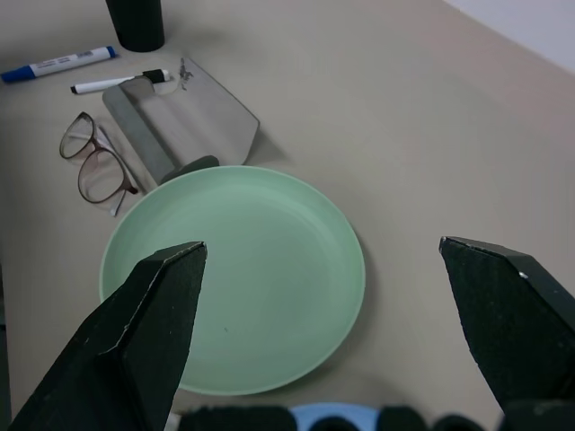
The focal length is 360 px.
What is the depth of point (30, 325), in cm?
22.9
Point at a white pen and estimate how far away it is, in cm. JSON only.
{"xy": [158, 75], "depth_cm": 40.2}
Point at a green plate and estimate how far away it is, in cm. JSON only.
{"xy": [284, 283], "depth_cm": 25.6}
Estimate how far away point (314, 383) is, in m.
0.22
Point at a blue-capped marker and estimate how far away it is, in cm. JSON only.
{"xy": [32, 71], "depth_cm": 39.2}
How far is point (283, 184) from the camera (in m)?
0.30
